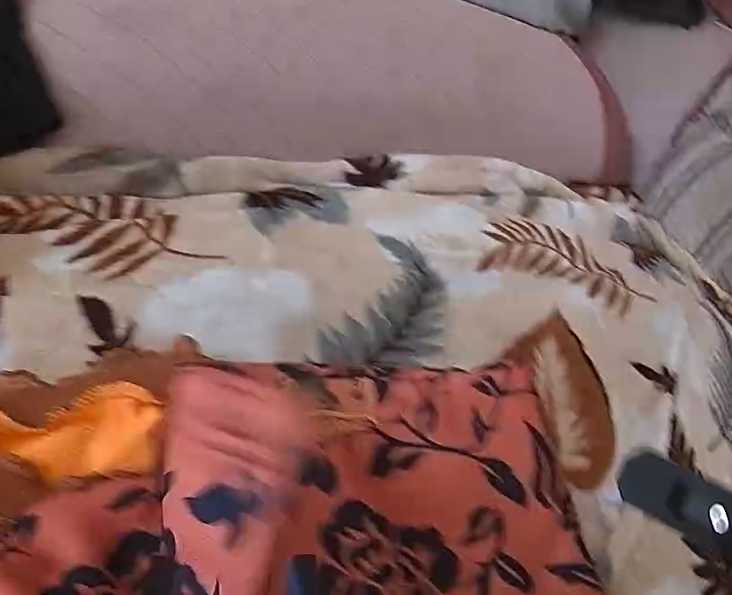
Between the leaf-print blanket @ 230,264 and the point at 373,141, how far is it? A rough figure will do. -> Around 21 cm
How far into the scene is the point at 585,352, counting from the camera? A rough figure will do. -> Around 39 cm
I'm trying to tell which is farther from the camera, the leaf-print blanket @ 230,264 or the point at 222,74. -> The point at 222,74
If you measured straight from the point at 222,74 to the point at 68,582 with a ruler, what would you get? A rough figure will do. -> Around 39 cm
